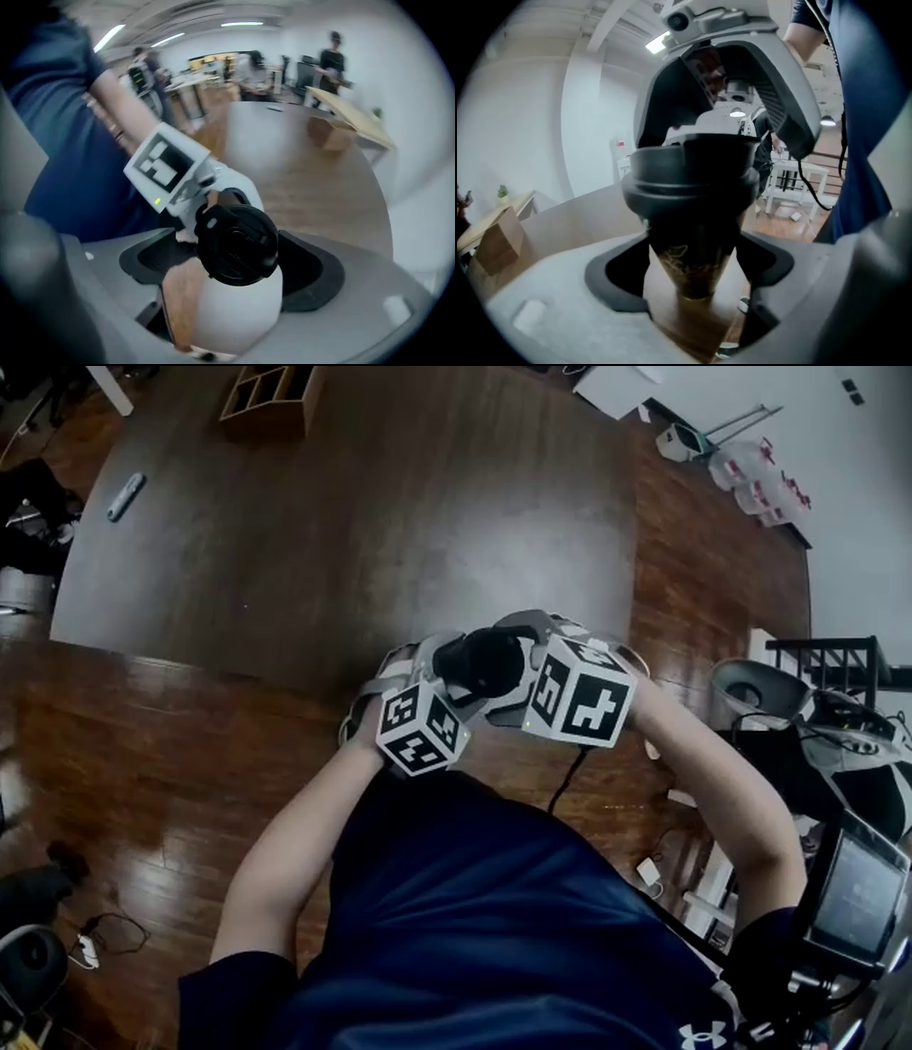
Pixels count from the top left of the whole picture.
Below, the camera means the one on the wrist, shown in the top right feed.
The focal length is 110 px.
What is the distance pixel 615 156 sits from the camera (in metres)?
1.532

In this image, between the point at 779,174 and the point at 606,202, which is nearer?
the point at 606,202

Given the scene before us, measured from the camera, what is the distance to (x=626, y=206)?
362 millimetres

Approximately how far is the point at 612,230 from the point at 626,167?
1.533 m

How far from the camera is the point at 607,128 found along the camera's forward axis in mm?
1395

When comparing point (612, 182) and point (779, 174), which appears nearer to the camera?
point (612, 182)

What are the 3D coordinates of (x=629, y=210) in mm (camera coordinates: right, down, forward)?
(-204, 104, 338)

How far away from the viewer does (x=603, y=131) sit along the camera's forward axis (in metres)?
1.352

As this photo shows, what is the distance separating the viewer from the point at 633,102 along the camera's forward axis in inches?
63.19

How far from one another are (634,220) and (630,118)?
2076 mm

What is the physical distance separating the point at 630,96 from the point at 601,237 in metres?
2.316

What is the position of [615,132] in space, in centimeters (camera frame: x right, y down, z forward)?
(-122.1, -81.1, 151.7)

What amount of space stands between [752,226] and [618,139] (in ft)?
6.078

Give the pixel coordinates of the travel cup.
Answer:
(694, 248)

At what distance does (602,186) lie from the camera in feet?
4.367

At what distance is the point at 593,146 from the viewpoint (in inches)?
44.42

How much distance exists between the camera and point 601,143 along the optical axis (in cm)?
136.3

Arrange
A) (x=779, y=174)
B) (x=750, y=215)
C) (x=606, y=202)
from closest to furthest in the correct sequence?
(x=750, y=215)
(x=606, y=202)
(x=779, y=174)

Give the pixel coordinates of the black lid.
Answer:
(690, 182)
